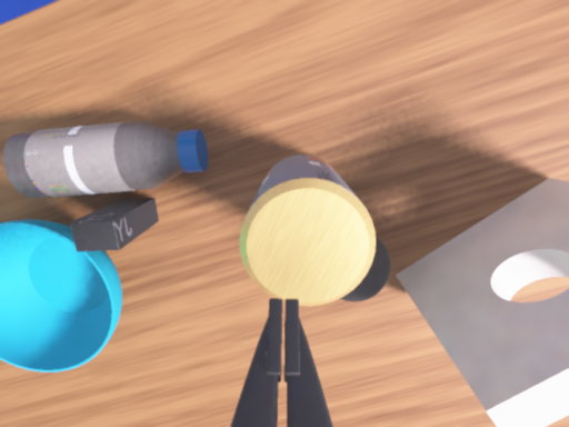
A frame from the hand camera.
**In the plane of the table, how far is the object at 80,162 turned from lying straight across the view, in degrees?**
5°

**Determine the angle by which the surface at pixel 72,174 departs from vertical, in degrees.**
74°

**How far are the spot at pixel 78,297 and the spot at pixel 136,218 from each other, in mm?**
117 mm

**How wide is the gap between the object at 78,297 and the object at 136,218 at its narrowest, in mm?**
8 mm

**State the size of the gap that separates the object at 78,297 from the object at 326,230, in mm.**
119 mm

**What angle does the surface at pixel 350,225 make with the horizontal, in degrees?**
0°

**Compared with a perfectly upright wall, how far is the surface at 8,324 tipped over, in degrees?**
26°

